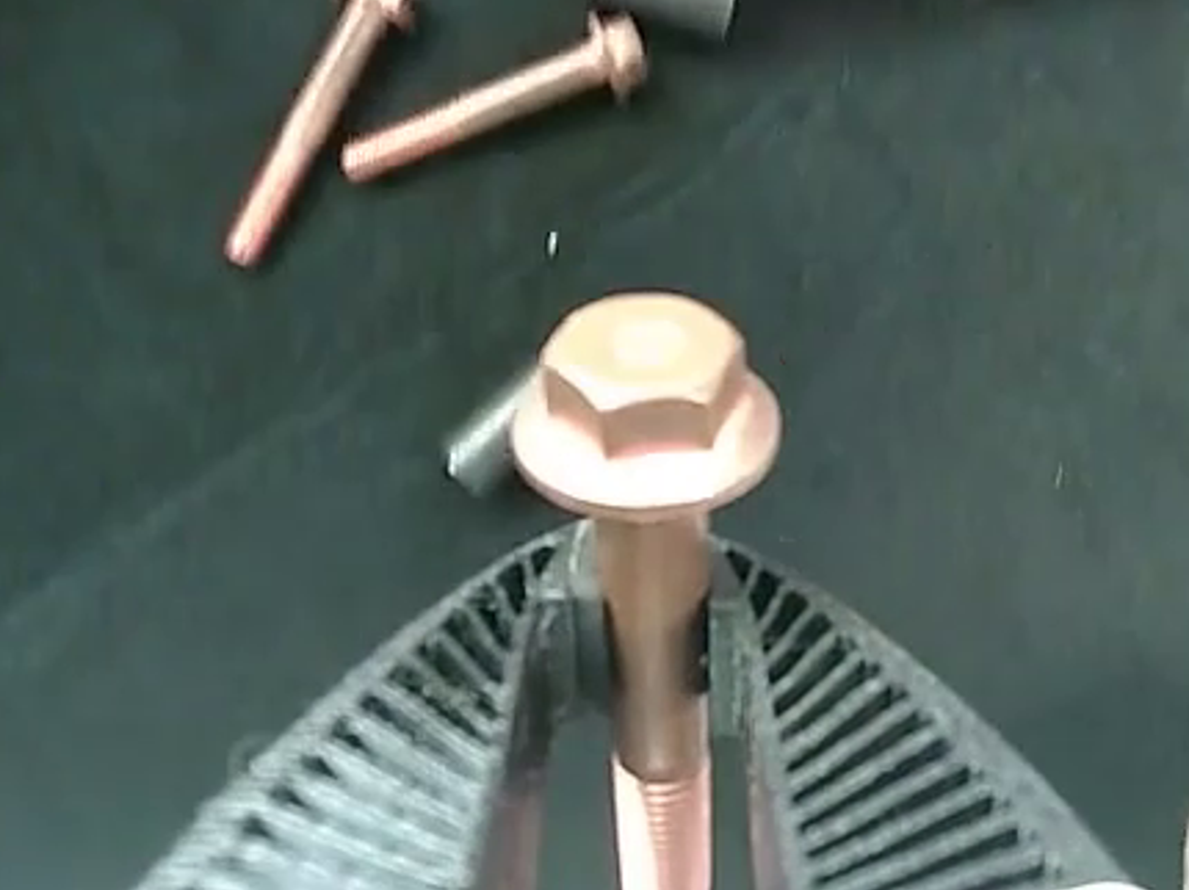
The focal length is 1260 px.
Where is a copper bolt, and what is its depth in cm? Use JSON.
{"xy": [609, 56], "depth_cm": 30.2}
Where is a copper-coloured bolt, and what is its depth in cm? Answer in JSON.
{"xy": [648, 424], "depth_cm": 10.7}
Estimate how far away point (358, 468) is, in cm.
29.7
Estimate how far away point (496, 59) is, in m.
0.30
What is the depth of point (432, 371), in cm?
29.9
